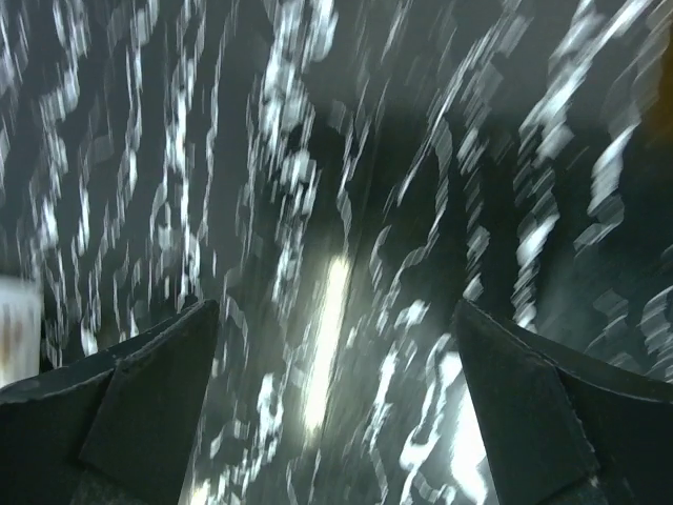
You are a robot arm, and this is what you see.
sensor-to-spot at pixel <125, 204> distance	0.406 m
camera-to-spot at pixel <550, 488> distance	0.084 m
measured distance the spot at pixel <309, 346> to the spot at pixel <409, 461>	0.118 m
